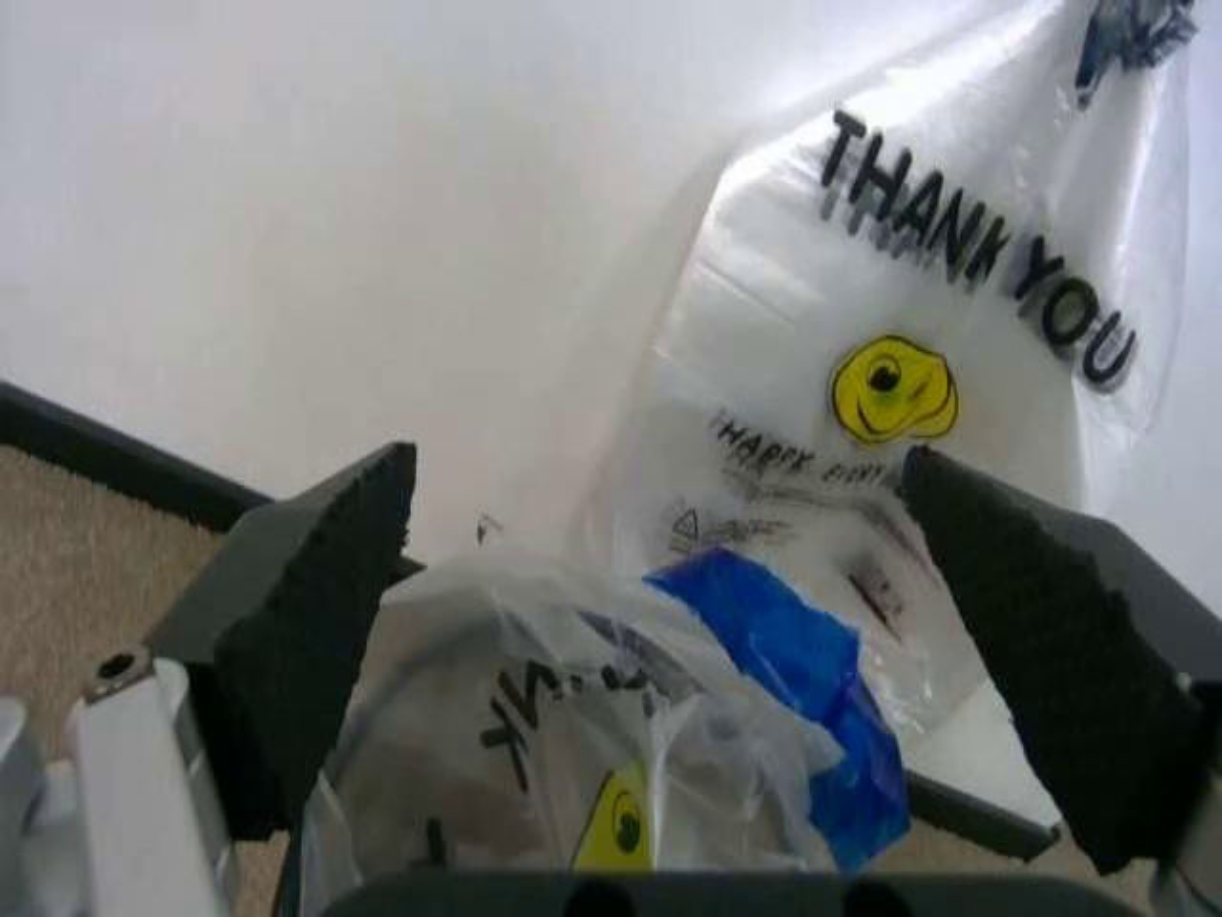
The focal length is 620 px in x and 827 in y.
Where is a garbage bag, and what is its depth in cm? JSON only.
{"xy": [919, 381], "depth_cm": 39.0}
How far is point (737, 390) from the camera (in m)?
0.380
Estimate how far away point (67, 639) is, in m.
0.466
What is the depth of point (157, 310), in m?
0.423
